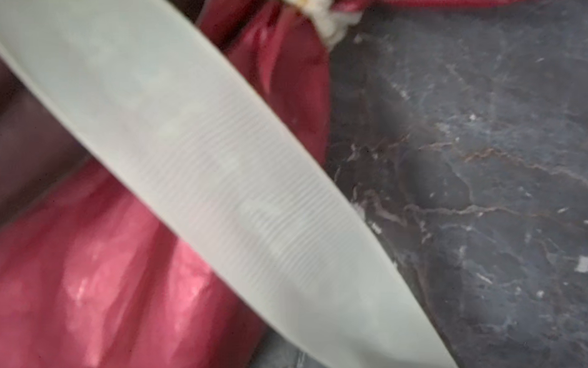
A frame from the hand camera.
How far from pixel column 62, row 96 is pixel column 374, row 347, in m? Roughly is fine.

Approx. 0.07 m.

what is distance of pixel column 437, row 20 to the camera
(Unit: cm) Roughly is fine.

Approx. 12 cm.

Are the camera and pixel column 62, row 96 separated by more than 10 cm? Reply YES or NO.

NO.

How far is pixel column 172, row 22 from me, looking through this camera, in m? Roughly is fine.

Approx. 0.07 m.

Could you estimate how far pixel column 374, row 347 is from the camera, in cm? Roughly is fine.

Approx. 9 cm.

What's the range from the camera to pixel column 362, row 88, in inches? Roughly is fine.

Approx. 5 in.

